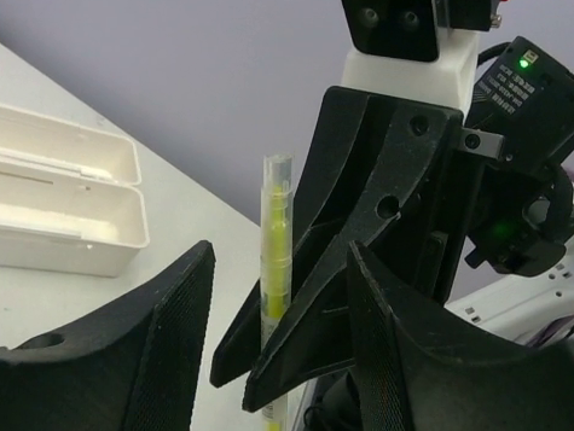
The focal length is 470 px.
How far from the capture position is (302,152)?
72.6 cm

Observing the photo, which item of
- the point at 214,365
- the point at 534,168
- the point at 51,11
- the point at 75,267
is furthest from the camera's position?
the point at 51,11

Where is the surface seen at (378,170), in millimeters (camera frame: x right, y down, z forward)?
(34, -17, 174)

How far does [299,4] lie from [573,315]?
1.668 feet

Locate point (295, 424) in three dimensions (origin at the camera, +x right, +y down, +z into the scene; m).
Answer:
(0.009, 0.227, 0.519)

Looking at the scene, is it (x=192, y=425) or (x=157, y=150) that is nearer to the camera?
(x=192, y=425)

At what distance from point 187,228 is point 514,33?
501mm

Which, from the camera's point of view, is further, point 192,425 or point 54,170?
point 54,170

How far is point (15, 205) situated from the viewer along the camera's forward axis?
0.524 m

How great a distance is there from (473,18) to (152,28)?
25.23 inches

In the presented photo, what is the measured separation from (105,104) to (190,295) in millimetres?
758

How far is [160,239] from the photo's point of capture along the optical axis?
2.021ft

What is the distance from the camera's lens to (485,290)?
19.16 inches

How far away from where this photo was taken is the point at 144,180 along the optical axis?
0.685 metres

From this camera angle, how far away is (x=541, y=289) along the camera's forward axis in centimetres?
45.4

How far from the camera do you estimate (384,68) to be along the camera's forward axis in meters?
0.199

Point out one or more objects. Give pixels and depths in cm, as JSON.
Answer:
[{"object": "pen", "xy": [273, 228], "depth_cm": 14.4}]

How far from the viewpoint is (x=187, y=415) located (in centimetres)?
11.4
